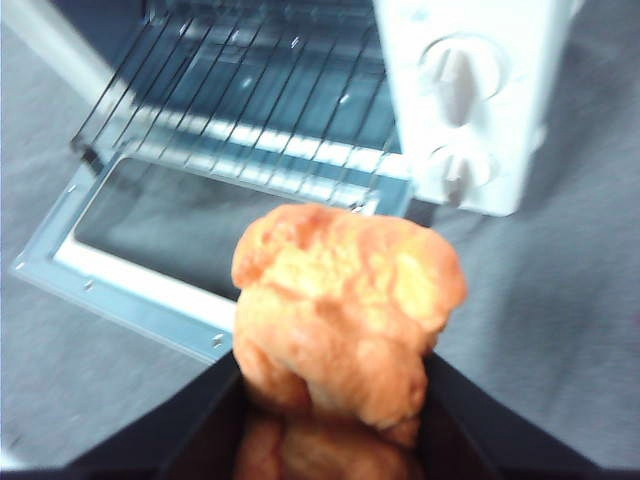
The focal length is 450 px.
> As seen in the photo, which lies farther from the camera: the spot at (x=228, y=375) or the spot at (x=308, y=68)?
Options: the spot at (x=308, y=68) | the spot at (x=228, y=375)
the spot at (x=308, y=68)
> From the spot at (x=524, y=118), how far is the spot at (x=19, y=237)?
Options: 46.3 cm | 72.1 cm | 29.7 cm
46.3 cm
> camera to the spot at (x=118, y=41) distance pls
Options: 38.6 cm | 54.4 cm
38.6 cm
> Can you tell how far the spot at (x=314, y=301) is from the camera?
Options: 1.2 cm | 2.3 cm | 4.4 cm | 8.7 cm
8.7 cm
> what depth is the spot at (x=524, y=118) at
Options: 12.8 cm | 35.5 cm | 21.3 cm
21.3 cm
> Please verify whether the lens is less than 5 cm from the spot at (x=249, y=318).
Options: Yes | No
No
> Where along the depth axis is the spot at (x=19, y=237), counting from the camera?
Options: 44.6 cm | 12.1 cm | 23.2 cm
44.6 cm
